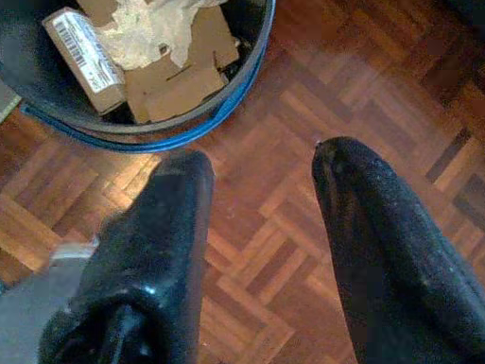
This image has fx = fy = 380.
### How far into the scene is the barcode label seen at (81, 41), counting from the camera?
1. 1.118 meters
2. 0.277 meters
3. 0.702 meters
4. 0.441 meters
4. 0.441 meters

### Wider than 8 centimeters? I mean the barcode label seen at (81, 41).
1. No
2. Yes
1. No

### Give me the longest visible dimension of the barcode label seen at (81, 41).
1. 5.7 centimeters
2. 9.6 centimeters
2. 9.6 centimeters

